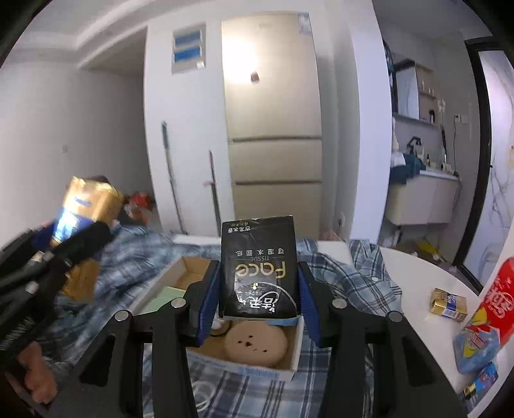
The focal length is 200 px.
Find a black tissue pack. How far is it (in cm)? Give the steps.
Pixel: (259, 267)
Opposite edges: (223, 270), (296, 267)
Size in pixels = √((296 - 223)² + (270 - 267)²) = 73 px
Physical size ≈ 4.2 cm
Distance from the camera = focal length × physical size / size in pixels = 200 × 4.2 / 73 = 11.5 cm
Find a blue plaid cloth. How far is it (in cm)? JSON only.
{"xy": [363, 277], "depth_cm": 28.7}
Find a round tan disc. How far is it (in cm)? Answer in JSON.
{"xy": [255, 342], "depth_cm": 21.8}
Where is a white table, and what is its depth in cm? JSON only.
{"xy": [418, 277], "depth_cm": 30.4}
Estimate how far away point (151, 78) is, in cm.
133.5
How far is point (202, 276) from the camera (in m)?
0.371
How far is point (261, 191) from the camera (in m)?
1.136
